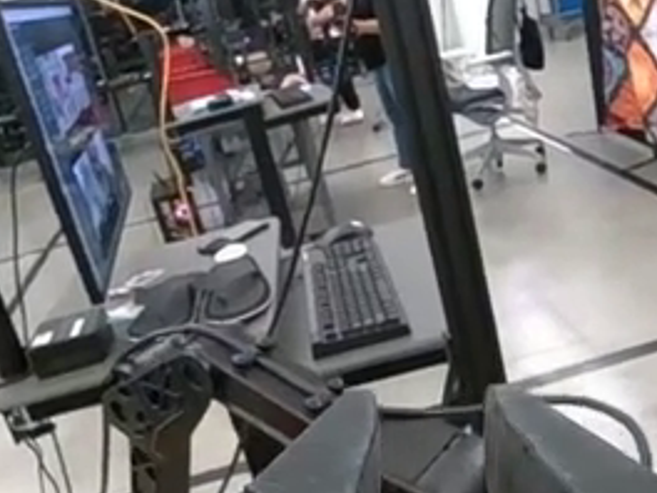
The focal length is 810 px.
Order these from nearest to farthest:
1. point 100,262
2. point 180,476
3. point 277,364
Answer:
point 277,364 < point 180,476 < point 100,262

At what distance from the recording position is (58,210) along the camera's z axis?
3.760 ft

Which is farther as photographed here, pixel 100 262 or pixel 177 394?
pixel 100 262

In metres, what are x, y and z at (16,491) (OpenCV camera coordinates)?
(-1.131, 0.892, 2.915)

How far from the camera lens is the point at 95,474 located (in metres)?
2.905

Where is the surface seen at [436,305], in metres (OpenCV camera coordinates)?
(0.176, 0.096, 1.307)

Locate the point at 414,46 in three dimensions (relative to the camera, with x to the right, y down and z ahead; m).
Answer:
(0.068, -0.157, 0.638)

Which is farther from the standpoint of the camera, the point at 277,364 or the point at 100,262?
the point at 100,262

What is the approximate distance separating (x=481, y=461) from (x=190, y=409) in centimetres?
21.4

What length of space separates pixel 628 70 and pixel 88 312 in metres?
3.859

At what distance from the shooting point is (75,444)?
312.9 centimetres

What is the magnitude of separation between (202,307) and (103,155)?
0.390 meters

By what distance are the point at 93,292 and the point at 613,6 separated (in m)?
3.964

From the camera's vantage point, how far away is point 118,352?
1.267 m

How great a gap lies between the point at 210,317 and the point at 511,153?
4.232 m

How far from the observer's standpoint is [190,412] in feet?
1.885

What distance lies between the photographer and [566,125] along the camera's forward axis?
17.654ft

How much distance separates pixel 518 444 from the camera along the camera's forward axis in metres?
0.087

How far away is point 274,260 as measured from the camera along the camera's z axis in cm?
149.5

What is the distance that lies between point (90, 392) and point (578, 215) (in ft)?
10.774

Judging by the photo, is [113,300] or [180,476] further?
[113,300]

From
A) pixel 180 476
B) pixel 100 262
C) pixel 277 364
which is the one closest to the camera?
pixel 277 364

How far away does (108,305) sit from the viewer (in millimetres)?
1385
